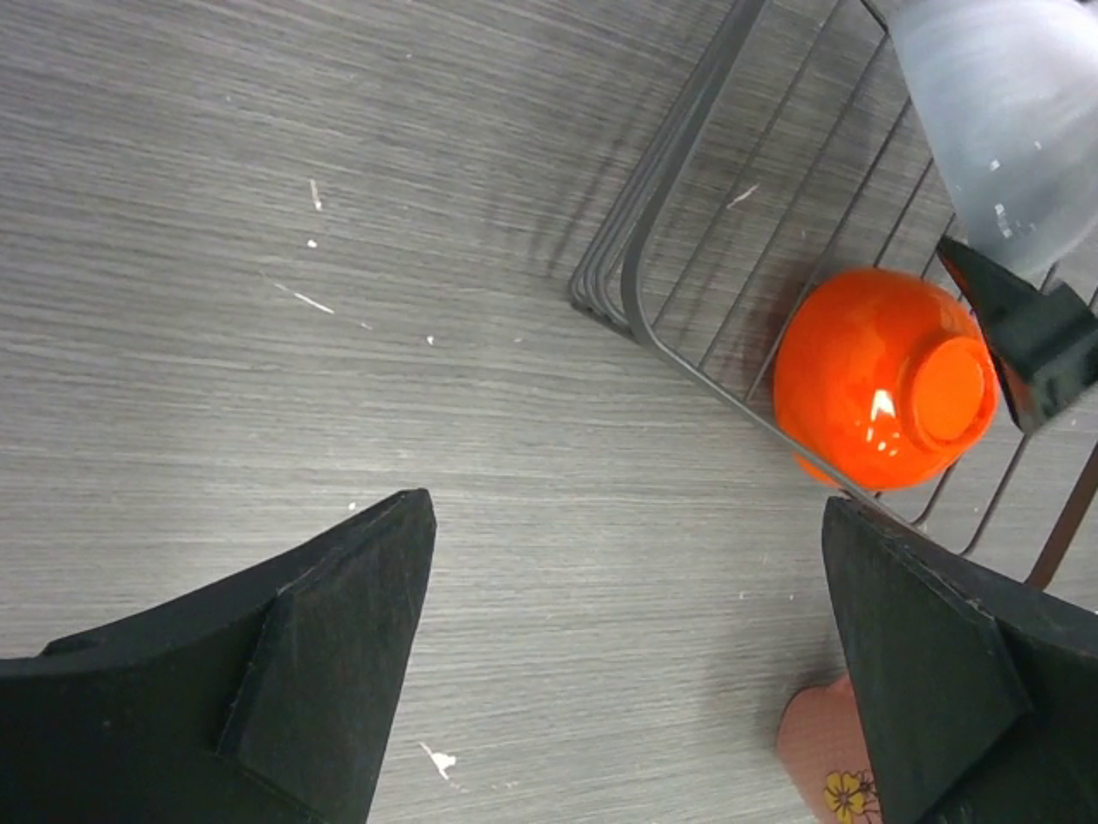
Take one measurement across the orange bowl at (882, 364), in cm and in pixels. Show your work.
Actual size ≈ 10.0 cm
Edges: (796, 312), (975, 441)
Size in the image = sqrt((975 - 796)^2 + (441 - 312)^2) = 221 px
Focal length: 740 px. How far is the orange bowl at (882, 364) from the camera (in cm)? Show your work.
Distance = focal length * actual size / size in the image = 740 * 10.0 / 221 = 33.5 cm
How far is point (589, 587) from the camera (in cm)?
35.1
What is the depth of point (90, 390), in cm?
24.9
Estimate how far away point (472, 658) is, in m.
0.330
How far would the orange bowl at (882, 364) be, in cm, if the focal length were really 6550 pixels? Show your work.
Distance = focal length * actual size / size in the image = 6550 * 10.0 / 221 = 296.4 cm
